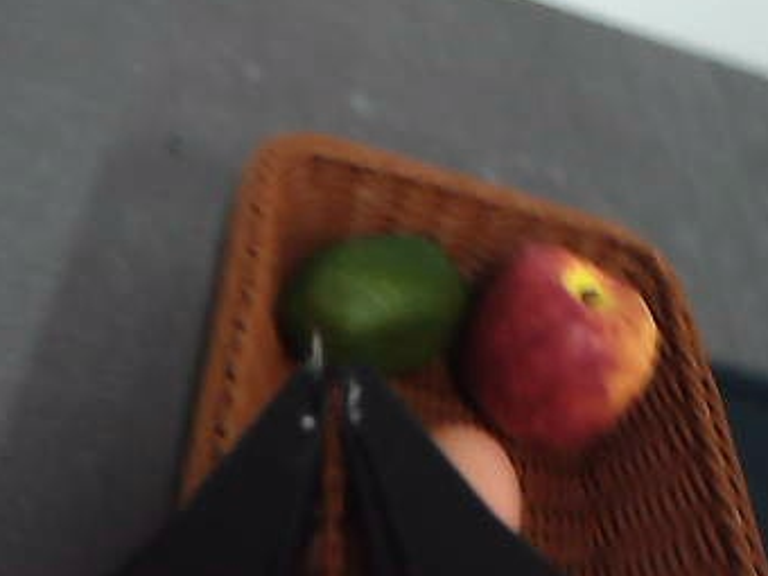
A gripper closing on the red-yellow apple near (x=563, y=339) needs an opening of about 6.6 centimeters.
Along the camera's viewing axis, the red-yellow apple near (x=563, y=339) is 37.7 centimeters out.
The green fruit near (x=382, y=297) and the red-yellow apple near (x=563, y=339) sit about 6.8 centimeters from each other.
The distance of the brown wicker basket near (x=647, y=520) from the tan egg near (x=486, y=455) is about 7.2 centimeters.
